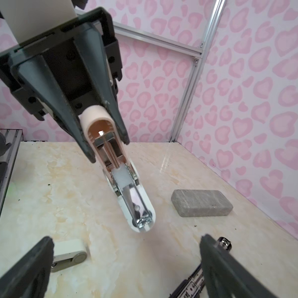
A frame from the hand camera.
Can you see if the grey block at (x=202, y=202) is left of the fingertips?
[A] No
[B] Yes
A
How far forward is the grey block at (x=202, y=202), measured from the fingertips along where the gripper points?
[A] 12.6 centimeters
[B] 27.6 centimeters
B
